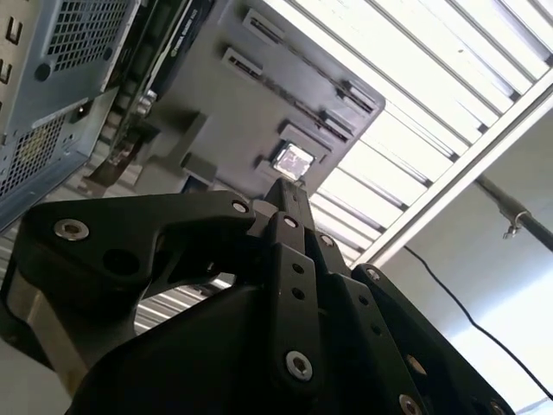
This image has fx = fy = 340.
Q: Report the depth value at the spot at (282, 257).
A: ~9.3 centimetres
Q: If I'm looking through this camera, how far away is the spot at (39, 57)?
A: ~17.5 centimetres
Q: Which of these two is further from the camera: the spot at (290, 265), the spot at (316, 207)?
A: the spot at (316, 207)
